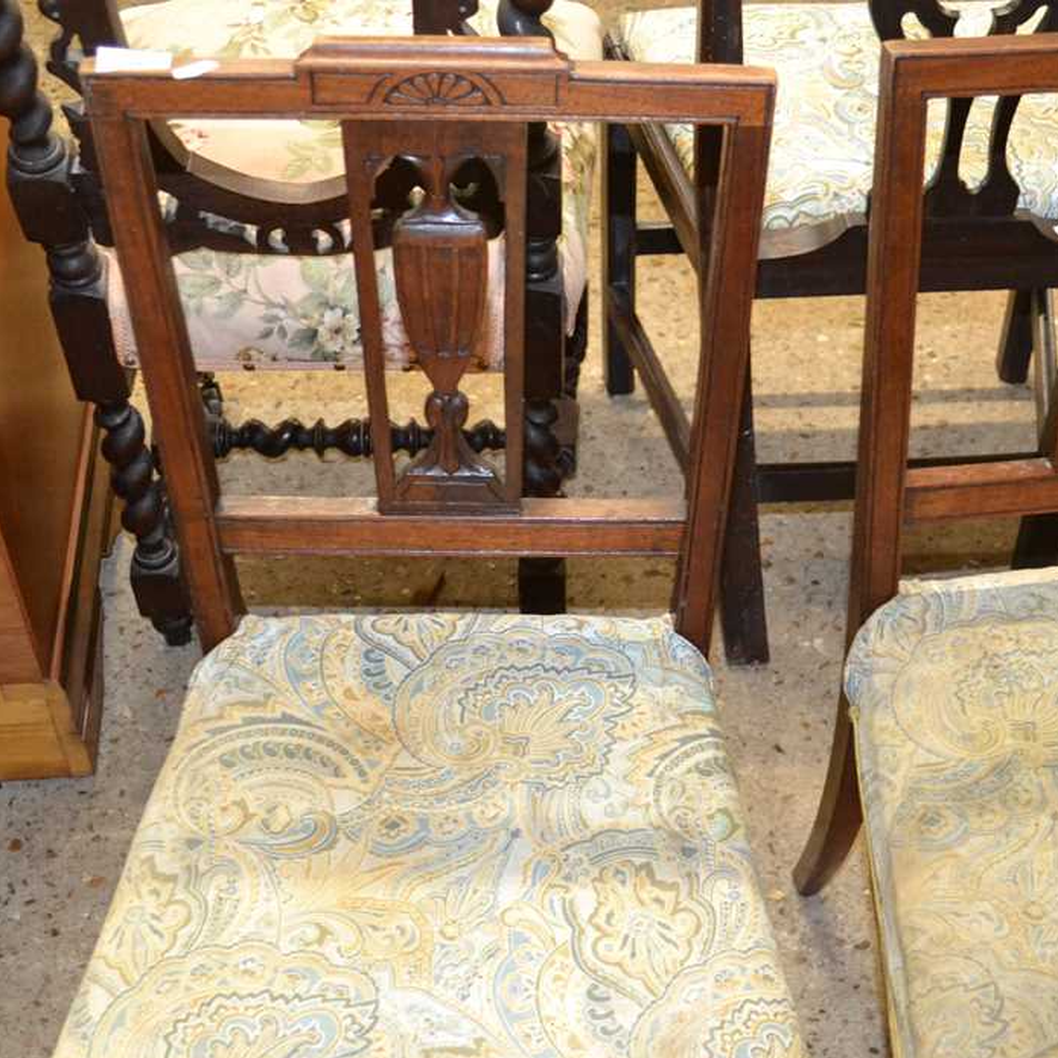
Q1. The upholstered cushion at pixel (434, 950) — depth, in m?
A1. Roughly 1.48 m from the viewpoint.

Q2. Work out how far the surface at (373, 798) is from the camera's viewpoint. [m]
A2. Somewhere near 1.57 m.

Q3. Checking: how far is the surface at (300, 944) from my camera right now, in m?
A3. 1.48 m from the camera.

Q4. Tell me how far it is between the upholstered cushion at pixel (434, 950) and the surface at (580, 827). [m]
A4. It's about 0.13 m.

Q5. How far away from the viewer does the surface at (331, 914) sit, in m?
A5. Maybe 1.50 m.

